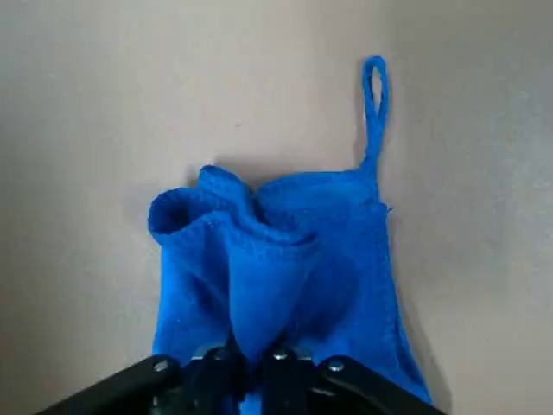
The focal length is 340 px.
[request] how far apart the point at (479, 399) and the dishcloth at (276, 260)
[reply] around 11.9 cm
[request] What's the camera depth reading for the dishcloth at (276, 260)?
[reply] around 13.0 cm
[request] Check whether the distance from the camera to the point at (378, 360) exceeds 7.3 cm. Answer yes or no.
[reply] yes
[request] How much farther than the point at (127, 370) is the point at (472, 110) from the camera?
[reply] around 3.7 cm
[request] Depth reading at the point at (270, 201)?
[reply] around 14.3 cm
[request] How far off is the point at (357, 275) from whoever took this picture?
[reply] around 14.6 cm
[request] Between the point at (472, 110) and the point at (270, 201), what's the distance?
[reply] around 9.2 cm
